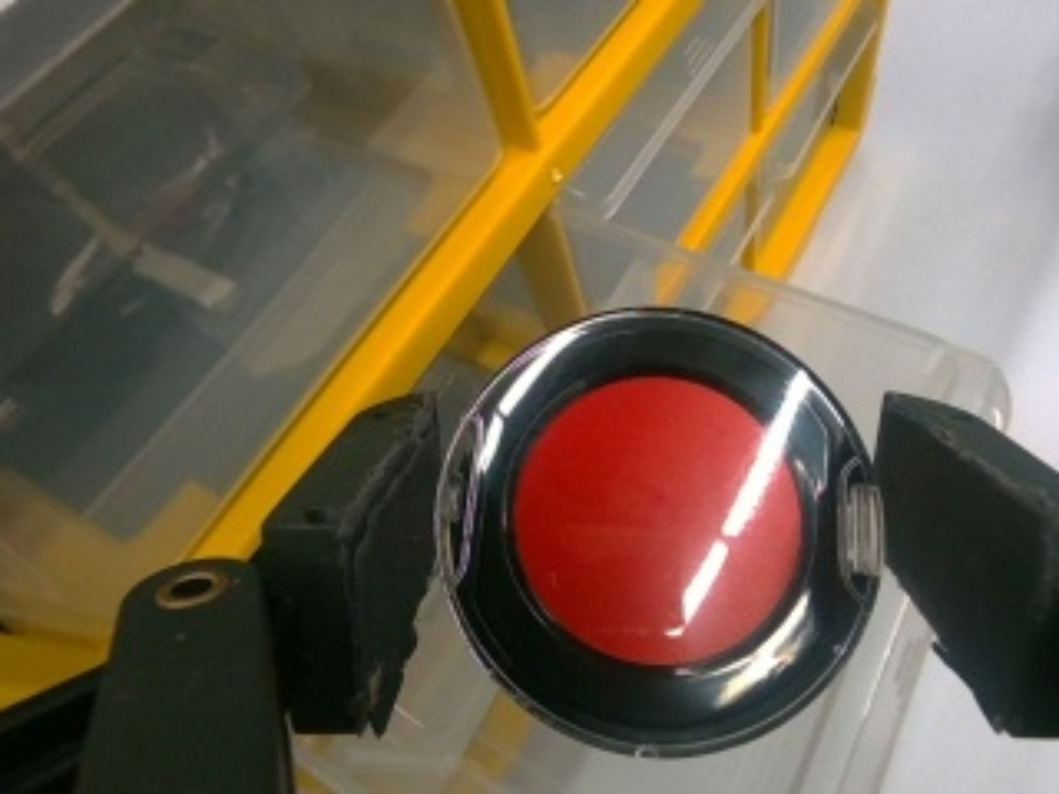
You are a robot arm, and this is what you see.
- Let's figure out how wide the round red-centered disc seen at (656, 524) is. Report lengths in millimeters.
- ~33 mm.
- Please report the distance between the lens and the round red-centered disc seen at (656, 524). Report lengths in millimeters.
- ~81 mm.
